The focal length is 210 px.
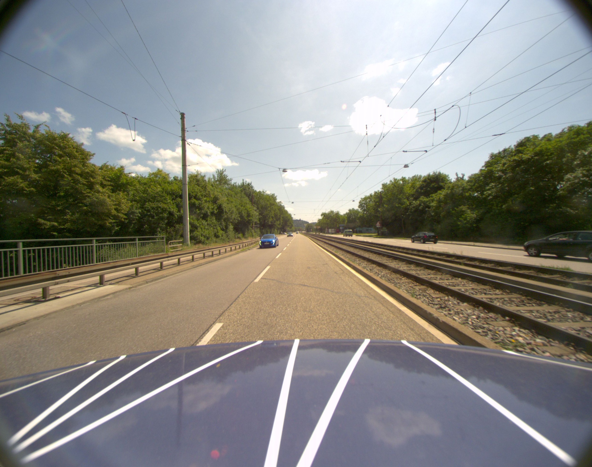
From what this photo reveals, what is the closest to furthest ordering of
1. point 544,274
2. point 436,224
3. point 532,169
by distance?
point 544,274
point 532,169
point 436,224

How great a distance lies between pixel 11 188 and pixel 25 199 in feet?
2.01

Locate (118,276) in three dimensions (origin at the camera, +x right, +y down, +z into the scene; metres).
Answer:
(-5.48, 1.24, 6.37)

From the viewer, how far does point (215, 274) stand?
28.1ft

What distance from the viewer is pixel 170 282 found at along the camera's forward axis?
7.44 metres

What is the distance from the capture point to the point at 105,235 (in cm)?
1308

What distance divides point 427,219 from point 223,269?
137 ft

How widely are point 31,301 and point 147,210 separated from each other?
1312 centimetres

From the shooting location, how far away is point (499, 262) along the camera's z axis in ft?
35.8

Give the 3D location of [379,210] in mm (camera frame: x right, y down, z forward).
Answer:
(24344, -7528, 61525)

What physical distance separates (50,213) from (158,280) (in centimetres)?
959

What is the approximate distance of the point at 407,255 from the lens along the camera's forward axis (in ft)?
44.6

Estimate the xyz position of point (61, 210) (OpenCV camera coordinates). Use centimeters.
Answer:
(-1282, -138, 1132)

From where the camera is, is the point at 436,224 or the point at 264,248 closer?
the point at 264,248

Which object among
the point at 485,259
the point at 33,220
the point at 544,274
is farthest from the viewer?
the point at 485,259

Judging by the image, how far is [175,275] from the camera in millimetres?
8568

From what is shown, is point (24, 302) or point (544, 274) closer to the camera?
point (24, 302)

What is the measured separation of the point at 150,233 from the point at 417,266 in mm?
19428

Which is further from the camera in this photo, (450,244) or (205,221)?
(450,244)

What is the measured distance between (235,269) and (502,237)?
27751 mm

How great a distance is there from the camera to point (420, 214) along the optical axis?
4135cm

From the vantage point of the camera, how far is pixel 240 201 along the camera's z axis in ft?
139

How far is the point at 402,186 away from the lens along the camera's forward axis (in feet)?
159
